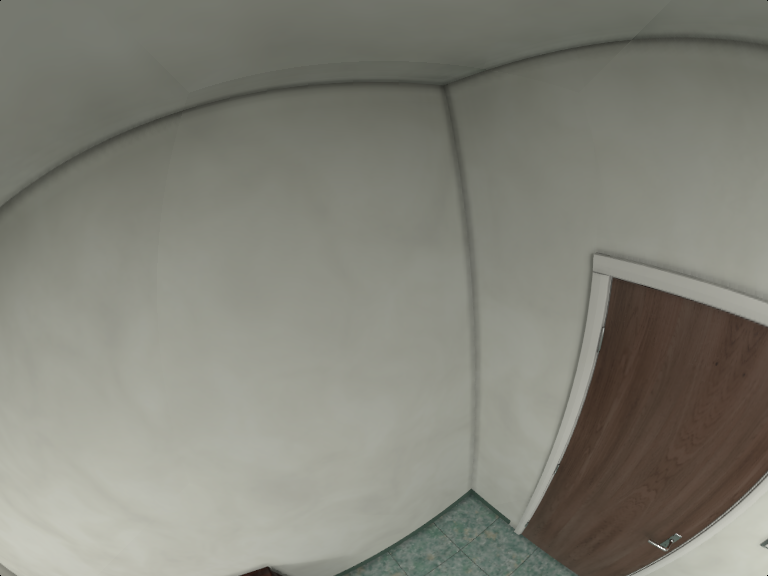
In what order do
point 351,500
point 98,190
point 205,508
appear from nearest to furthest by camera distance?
point 98,190
point 205,508
point 351,500

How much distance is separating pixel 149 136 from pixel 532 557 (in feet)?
9.18

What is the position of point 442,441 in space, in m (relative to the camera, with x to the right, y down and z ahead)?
(0.303, 0.796, 1.334)

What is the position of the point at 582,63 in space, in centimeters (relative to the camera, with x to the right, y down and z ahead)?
(48.6, -54.9, 43.3)

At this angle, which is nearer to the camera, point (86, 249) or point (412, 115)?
point (86, 249)

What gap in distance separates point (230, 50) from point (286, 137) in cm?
31.6

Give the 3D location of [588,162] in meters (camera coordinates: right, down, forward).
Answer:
(0.520, -0.319, 0.557)

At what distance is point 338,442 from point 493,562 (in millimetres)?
1615

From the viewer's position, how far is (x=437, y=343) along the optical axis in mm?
1104

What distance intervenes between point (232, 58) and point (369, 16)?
25.1 cm

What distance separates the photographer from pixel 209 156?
1.803 ft

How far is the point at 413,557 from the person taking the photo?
4.633ft

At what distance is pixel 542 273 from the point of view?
81.9cm

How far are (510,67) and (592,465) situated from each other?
1435 millimetres

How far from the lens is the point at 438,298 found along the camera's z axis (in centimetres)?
104.5

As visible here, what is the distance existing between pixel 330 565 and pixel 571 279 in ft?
6.72

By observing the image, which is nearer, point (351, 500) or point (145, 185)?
point (145, 185)

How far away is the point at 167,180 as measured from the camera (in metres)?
0.51

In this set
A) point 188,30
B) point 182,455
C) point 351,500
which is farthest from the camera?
point 351,500

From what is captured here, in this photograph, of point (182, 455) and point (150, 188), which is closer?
point (150, 188)

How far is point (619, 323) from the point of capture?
619 mm

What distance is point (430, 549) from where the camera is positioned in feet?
4.76

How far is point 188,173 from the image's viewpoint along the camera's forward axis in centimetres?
53.3
